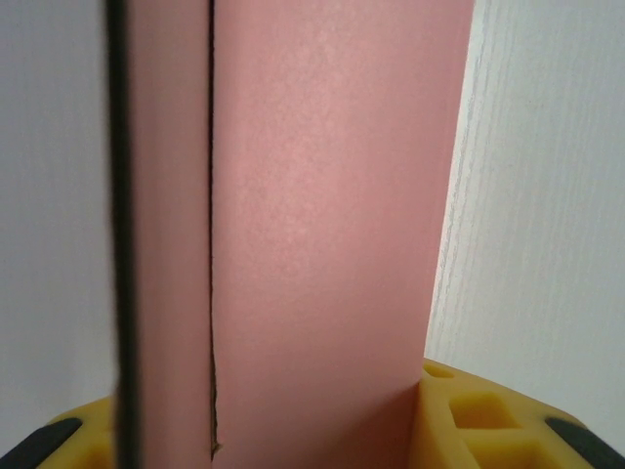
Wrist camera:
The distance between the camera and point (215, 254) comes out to 0.06 m.
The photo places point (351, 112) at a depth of 0.06 m.
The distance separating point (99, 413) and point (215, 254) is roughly 0.03 m.
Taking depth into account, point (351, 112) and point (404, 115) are 0.01 m apart.
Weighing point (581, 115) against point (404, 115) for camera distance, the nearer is point (404, 115).
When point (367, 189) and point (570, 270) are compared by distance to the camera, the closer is point (367, 189).
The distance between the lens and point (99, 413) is 0.06 m.
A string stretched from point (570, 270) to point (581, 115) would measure 0.07 m.
